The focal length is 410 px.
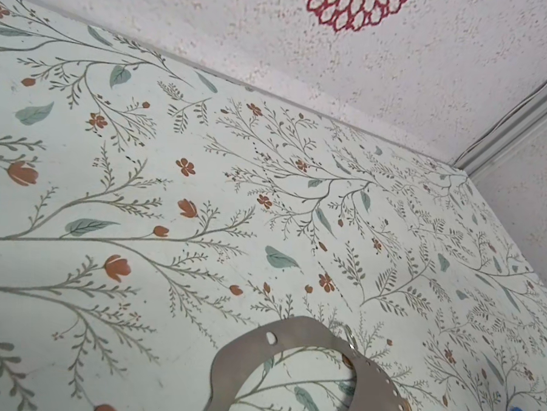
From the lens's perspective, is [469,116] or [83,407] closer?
[83,407]

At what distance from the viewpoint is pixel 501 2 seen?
0.562m

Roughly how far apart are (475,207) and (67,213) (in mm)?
632

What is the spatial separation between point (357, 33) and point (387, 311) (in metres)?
0.329

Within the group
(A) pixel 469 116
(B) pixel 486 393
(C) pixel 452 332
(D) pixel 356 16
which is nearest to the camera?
(B) pixel 486 393

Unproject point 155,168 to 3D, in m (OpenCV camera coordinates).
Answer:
(-0.088, -0.025, 0.295)

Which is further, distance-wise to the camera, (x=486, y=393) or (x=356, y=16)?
(x=356, y=16)

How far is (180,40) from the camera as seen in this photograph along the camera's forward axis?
44.1 cm

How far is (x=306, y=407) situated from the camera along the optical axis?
0.827ft

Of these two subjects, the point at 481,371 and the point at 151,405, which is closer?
the point at 151,405

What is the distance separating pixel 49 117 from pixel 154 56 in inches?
5.73

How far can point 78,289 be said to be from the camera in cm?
20.9

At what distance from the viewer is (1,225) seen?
8.02 inches

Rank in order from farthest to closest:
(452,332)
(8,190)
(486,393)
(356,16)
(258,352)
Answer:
(356,16), (452,332), (486,393), (258,352), (8,190)

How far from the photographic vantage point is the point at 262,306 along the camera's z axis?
0.279m

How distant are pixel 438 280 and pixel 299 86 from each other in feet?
0.934

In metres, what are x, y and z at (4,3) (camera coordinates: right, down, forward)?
(-0.207, -0.145, 0.303)

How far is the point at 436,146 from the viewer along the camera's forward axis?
2.528ft

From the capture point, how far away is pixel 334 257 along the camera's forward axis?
0.363 metres

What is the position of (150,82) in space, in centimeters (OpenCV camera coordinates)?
(-10.9, -10.0, 35.2)

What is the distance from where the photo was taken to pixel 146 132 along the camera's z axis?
0.313 m

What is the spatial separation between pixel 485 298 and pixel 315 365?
1.034 feet

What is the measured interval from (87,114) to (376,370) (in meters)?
0.274
